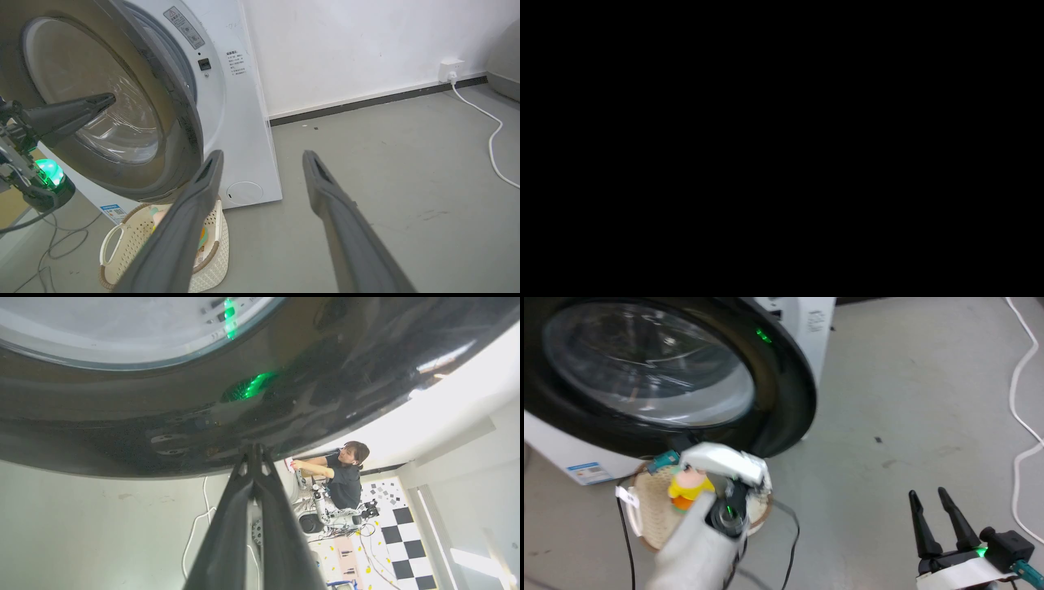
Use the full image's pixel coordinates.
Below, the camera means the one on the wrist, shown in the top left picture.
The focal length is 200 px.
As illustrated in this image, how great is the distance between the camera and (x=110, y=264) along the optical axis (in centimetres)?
47.3

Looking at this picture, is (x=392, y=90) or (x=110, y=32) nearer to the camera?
(x=110, y=32)

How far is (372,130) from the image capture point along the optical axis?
88.2 centimetres

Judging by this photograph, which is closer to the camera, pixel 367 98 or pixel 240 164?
pixel 240 164

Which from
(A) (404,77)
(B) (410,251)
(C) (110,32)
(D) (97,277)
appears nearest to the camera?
(C) (110,32)

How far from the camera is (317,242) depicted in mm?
552

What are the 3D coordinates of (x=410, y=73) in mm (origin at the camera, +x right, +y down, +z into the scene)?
(743, -352, 953)

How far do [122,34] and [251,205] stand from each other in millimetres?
600

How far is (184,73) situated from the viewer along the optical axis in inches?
16.76

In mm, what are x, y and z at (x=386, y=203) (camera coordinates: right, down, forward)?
(387, 177, 599)

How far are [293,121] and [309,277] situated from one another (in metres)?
0.739

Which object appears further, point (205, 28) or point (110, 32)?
point (205, 28)

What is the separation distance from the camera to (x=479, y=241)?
17.98 inches

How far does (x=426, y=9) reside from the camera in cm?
79.8

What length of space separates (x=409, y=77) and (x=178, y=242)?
1236mm

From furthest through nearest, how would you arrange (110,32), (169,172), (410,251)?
(410,251) > (169,172) > (110,32)

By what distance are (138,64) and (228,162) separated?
34.9 cm

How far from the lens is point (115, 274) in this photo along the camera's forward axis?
462 mm

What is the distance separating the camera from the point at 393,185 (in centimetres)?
64.0

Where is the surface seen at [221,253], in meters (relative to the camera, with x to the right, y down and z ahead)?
(-0.092, 0.260, 0.475)

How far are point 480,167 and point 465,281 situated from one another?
41.2 cm

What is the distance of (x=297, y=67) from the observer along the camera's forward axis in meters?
0.907

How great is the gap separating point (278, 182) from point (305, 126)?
0.501 meters
